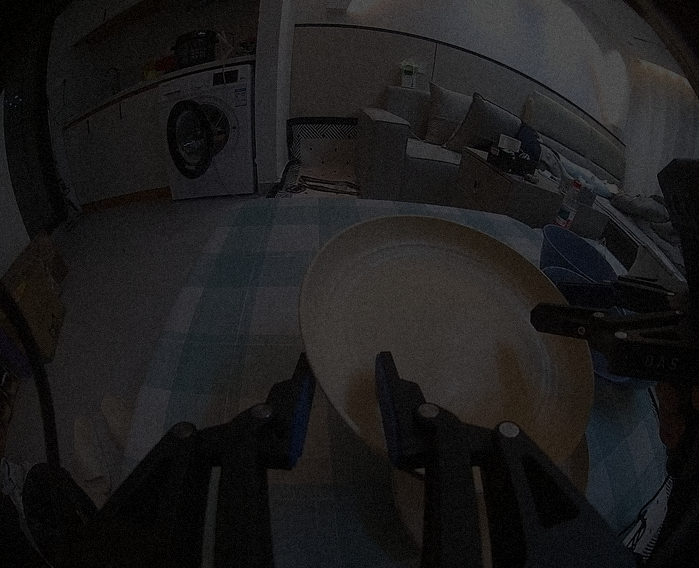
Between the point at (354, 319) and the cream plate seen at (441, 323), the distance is 6 cm.
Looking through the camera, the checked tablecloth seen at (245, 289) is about 31 cm away.
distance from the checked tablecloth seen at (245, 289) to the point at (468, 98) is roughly 193 cm
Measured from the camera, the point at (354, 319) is 15 cm away.
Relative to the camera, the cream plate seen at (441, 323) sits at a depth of 16 cm.
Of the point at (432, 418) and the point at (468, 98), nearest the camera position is the point at (432, 418).
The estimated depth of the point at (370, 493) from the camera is 16 cm.
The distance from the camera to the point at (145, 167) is 135 cm.
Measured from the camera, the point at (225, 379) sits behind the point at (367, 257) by 4 cm.
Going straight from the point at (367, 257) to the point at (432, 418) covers 13 cm.
